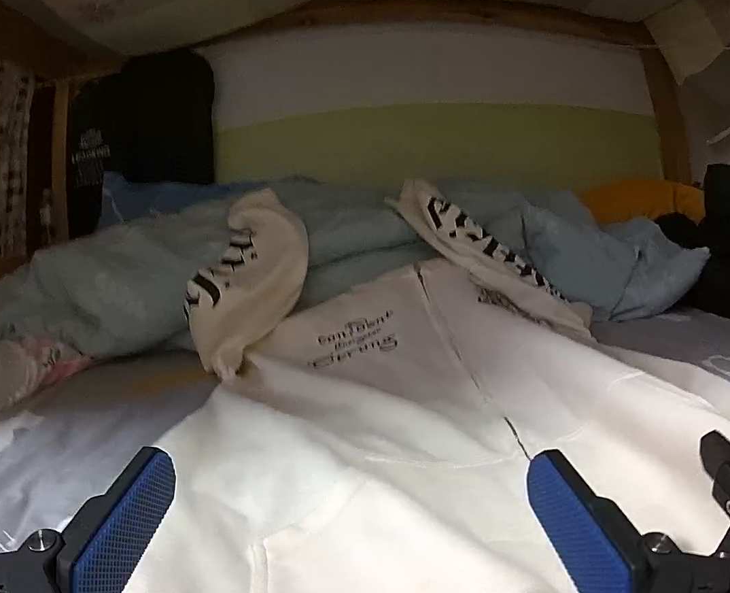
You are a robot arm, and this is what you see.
Of the spot at (457, 130) and the spot at (13, 323), the shallower in depth is the spot at (13, 323).
The distance from the camera to the spot at (480, 245) is 67.1 cm.
The camera's distance to the spot at (276, 97) comes out to 108.4 cm.
